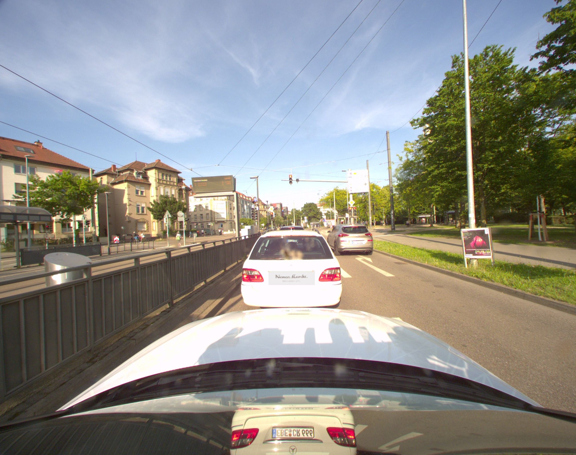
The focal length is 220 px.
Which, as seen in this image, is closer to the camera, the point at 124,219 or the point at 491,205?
the point at 491,205

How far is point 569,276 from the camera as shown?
477 cm

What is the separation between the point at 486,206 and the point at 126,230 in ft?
181

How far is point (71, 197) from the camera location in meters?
28.4

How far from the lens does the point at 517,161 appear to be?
12.3 m

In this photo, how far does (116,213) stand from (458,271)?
57.7m

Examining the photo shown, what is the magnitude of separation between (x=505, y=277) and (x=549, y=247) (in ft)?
20.6

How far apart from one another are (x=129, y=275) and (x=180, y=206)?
46539 millimetres

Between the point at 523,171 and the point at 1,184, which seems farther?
the point at 1,184

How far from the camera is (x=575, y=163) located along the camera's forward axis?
321 inches

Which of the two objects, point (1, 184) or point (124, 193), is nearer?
point (1, 184)

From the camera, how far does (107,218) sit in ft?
148

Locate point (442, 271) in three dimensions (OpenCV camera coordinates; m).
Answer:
(4.69, 1.40, 6.70)

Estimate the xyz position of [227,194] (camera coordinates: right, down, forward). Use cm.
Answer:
(-254, -125, 852)

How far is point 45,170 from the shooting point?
33.6 m

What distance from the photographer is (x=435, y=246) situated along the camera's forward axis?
447 inches

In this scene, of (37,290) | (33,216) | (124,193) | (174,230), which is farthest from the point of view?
(174,230)

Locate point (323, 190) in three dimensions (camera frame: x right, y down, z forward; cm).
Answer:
(445, -496, 3011)

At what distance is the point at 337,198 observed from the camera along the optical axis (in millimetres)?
67703

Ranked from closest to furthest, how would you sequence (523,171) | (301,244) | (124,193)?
(301,244)
(523,171)
(124,193)

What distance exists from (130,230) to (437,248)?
5244 centimetres

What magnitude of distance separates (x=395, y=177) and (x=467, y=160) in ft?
64.7

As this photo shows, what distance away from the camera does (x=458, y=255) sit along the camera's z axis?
25.9 ft
